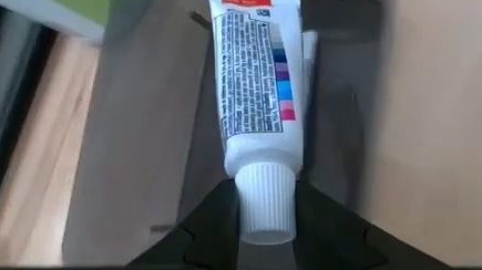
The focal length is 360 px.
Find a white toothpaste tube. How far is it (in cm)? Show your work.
Pixel: (256, 79)
Edges: (218, 117), (302, 111)
Size in the image = sqrt((302 - 218)**2 + (117 - 111)**2) = 84 px
Real size ~ 2.5 cm
Distance from the camera = focal length * real size / size in the image = 360 * 2.5 / 84 = 10.7 cm
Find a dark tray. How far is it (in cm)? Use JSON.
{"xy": [141, 134], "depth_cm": 22.6}
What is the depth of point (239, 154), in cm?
10.1
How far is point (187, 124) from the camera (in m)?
0.25
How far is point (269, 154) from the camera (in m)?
0.10
